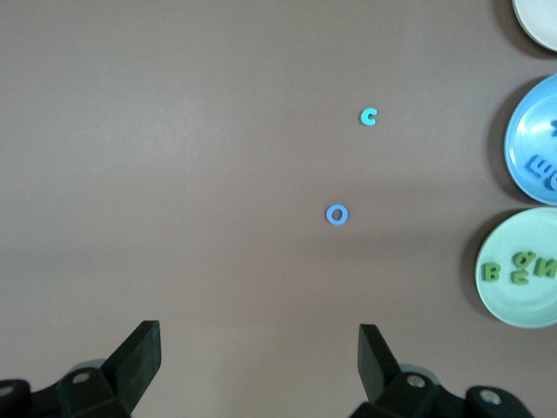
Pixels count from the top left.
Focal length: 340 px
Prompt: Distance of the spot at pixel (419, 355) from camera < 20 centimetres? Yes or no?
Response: No

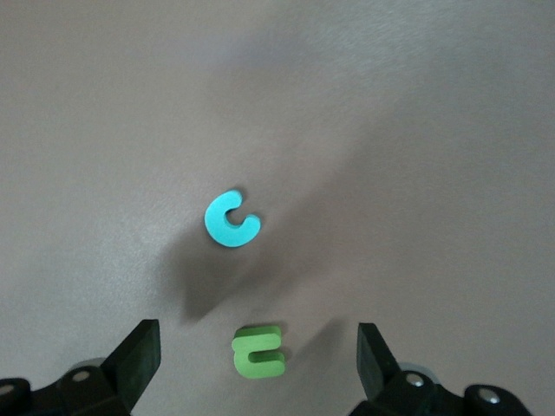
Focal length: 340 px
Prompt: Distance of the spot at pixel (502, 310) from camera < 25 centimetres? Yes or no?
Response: Yes

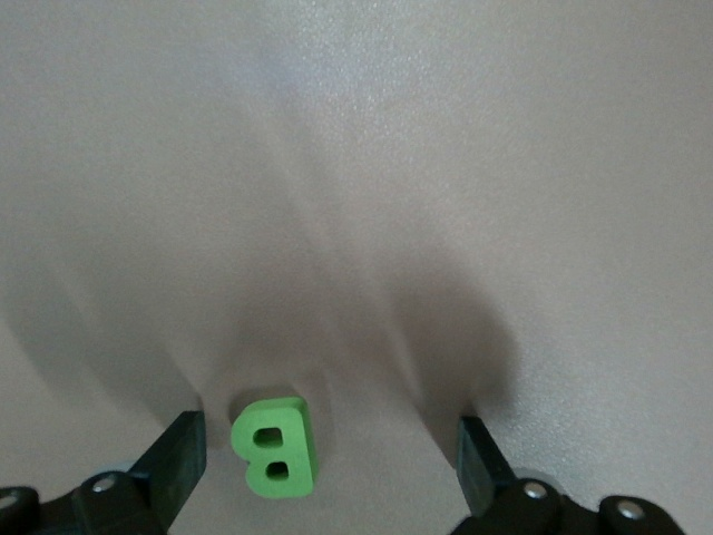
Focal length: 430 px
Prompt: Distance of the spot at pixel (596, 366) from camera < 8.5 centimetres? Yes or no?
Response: No

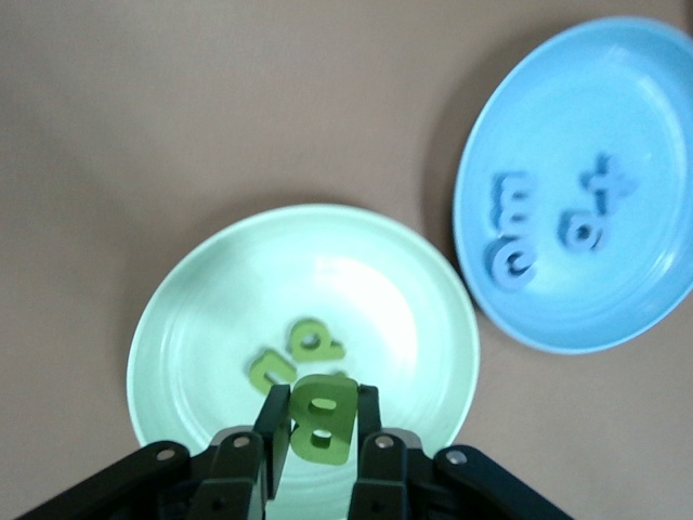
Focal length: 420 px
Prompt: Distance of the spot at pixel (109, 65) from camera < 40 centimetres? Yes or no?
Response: Yes

